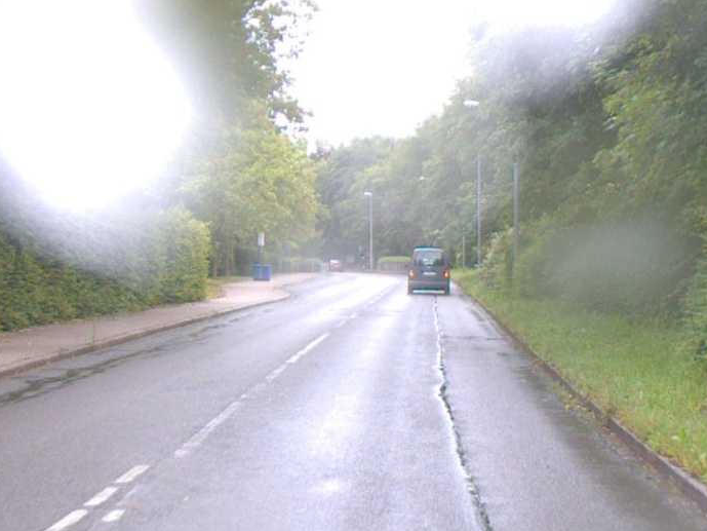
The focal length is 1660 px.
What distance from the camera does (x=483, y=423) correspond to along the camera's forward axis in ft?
47.9

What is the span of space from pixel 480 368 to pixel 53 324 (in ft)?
44.4

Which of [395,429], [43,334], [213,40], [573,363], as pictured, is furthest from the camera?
[213,40]

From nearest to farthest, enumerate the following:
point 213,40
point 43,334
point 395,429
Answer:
point 395,429 → point 43,334 → point 213,40

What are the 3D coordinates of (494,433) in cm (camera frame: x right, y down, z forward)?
(118, 135, 1395)

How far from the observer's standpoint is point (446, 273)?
222ft

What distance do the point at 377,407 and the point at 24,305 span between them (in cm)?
1620

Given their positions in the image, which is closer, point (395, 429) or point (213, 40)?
point (395, 429)

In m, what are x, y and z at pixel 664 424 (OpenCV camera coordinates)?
(2.40, 1.17, 12.75)

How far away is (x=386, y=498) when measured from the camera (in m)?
10.3

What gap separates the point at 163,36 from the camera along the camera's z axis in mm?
39755

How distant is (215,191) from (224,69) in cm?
3747

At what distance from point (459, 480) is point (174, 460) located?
212 cm

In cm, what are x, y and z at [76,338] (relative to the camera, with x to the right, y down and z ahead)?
(-477, 120, 2871)

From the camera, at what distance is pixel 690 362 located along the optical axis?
15821mm

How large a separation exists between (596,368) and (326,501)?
801 centimetres

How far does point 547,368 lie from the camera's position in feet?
69.4

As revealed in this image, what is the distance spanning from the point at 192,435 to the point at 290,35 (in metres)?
28.7

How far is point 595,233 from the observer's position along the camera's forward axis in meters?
30.4

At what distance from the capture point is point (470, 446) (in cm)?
1304

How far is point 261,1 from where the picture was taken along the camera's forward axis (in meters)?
41.5
